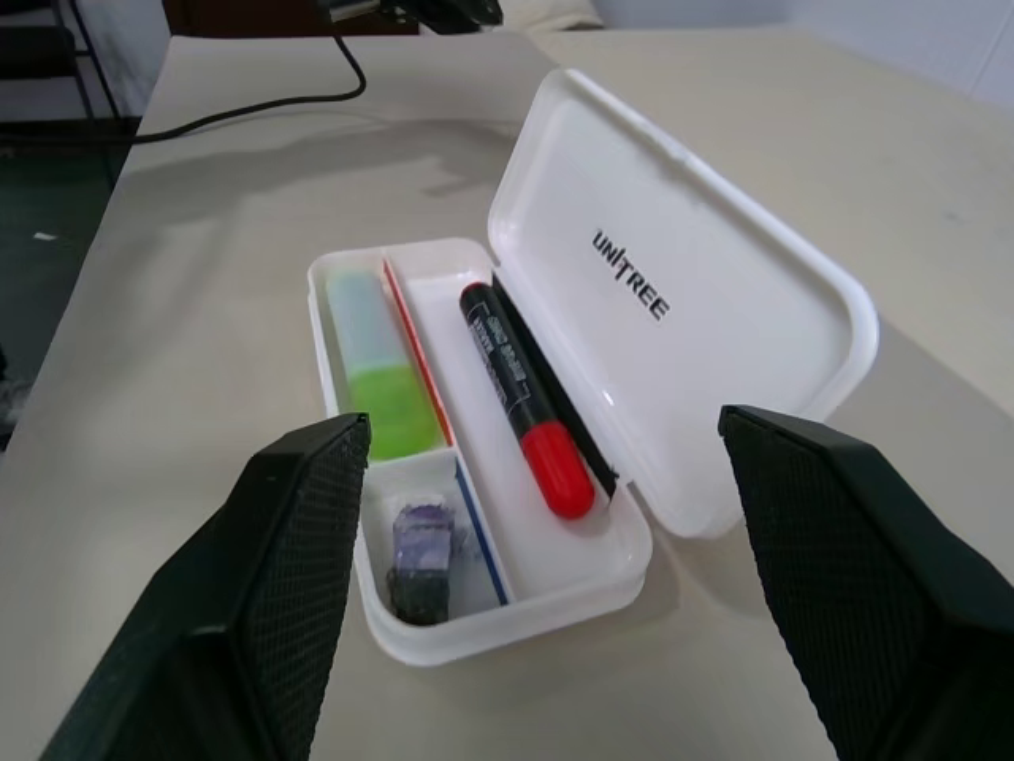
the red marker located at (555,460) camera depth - 20 cm
